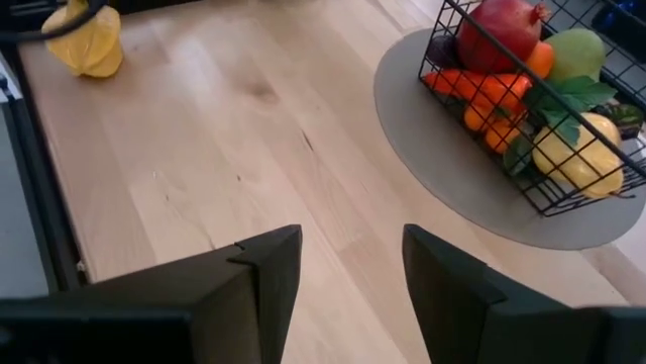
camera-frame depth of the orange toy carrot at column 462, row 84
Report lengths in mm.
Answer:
Estimated at 385 millimeters.
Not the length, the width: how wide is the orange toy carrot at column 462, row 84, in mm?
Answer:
33 millimeters or so.
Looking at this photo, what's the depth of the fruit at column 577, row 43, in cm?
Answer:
Somewhere near 37.5 centimeters.
